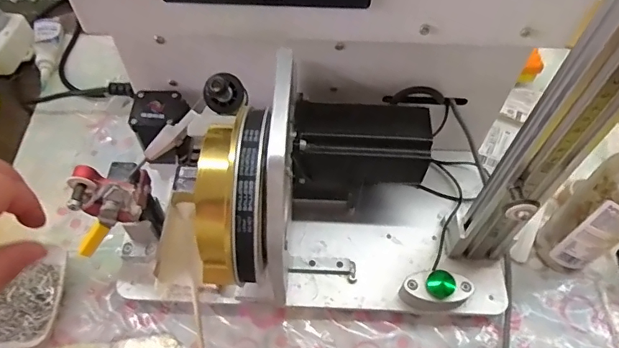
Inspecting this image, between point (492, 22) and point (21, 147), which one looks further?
point (21, 147)

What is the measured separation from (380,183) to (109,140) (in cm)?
30.9

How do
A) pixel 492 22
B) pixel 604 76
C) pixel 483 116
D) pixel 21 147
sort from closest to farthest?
pixel 604 76 → pixel 492 22 → pixel 483 116 → pixel 21 147

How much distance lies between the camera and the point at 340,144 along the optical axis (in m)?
0.391

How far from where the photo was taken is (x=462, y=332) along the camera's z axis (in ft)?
1.381

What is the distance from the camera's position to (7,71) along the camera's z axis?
57.2 cm

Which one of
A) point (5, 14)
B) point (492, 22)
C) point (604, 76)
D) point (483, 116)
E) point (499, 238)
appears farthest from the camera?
point (5, 14)

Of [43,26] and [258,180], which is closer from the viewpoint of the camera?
[258,180]

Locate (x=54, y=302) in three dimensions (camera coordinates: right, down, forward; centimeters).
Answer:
(-23.0, 11.6, 41.6)

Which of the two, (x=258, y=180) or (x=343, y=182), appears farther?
(x=343, y=182)

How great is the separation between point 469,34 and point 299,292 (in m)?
0.252

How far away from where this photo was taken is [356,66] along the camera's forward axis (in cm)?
41.7

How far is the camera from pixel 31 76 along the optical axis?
571 millimetres

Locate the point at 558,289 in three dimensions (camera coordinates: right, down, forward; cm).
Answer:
(23.1, 10.8, 44.3)

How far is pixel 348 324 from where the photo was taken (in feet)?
1.386

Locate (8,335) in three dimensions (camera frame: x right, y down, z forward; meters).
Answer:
(-0.260, 0.139, 0.397)

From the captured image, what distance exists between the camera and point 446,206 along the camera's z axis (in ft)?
1.545

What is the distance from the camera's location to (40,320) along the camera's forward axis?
40.8 cm

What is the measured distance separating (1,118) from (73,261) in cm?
22.9

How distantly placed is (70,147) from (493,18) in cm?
44.4

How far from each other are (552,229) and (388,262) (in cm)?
14.9

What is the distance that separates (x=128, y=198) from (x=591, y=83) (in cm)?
29.6

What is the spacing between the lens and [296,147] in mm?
381
